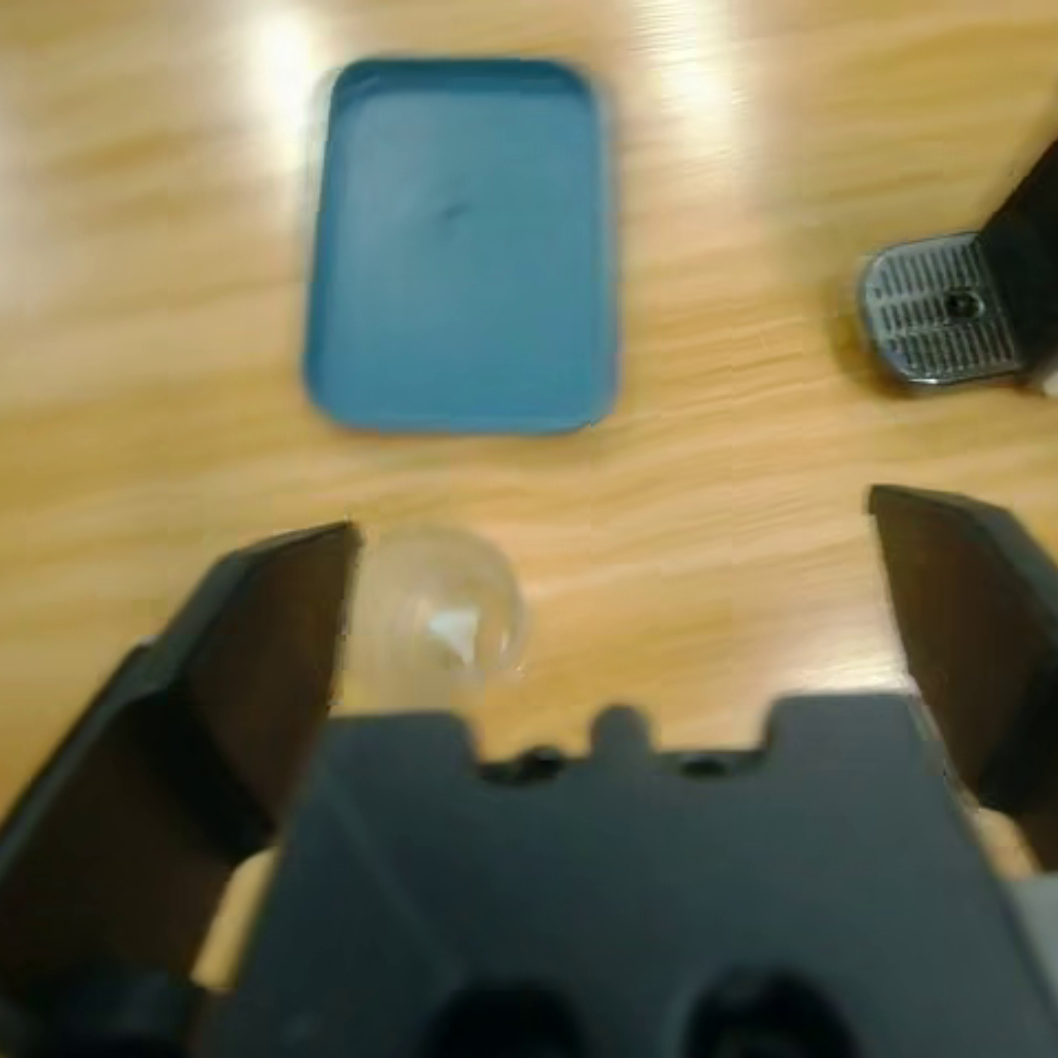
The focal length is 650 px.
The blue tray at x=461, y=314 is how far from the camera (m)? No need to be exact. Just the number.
0.37
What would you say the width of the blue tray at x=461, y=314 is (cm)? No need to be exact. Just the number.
17
